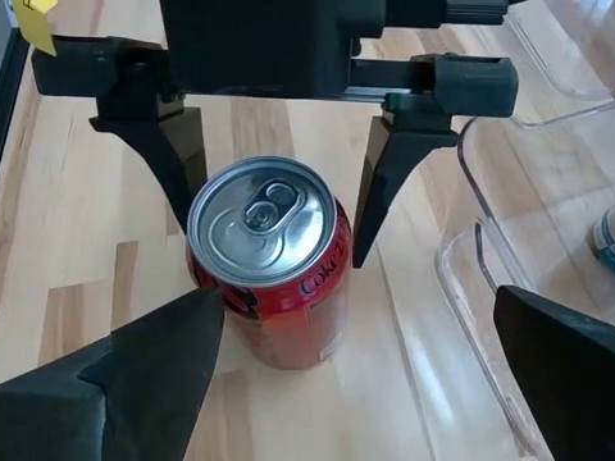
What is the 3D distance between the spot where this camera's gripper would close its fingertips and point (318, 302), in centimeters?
4.8

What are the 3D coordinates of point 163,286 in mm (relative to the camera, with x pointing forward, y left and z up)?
(276, 94, -37)

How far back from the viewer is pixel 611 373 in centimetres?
6.7

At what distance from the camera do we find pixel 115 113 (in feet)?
0.526

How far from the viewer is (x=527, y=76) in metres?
0.350

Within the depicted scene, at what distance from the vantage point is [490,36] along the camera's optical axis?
37.6cm

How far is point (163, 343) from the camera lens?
7.4cm

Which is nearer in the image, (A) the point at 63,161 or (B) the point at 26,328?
(B) the point at 26,328

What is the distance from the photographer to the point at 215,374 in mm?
246

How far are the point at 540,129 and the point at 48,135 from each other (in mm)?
398

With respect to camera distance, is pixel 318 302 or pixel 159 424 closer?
pixel 159 424

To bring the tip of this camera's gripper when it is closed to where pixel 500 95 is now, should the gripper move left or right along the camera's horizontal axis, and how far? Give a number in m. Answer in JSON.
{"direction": "right", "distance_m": 0.056}

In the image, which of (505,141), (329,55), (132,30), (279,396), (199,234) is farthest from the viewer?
(132,30)

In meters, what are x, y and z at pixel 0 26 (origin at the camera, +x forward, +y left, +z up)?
(0.424, 0.308, 0.205)

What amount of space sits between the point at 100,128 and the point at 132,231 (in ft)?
0.487

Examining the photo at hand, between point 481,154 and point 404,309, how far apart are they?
0.457 feet

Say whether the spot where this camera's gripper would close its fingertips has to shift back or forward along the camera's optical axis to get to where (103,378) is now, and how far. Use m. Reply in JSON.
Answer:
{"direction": "back", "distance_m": 0.048}

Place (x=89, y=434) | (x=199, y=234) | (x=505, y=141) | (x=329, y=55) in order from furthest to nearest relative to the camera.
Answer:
(x=505, y=141) > (x=199, y=234) > (x=329, y=55) > (x=89, y=434)

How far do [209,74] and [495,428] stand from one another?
0.739 ft

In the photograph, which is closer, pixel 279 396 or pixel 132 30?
pixel 279 396

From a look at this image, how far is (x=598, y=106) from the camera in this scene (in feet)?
1.077

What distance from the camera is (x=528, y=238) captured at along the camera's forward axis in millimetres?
276

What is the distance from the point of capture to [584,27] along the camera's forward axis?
1.230 ft

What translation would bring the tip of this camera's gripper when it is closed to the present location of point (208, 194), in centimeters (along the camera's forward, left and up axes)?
(4.8, 5.0, 3.3)

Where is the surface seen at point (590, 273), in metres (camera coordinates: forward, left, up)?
(0.261, -0.181, -0.028)

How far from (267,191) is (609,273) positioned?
0.776ft

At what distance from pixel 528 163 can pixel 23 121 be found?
0.411 meters
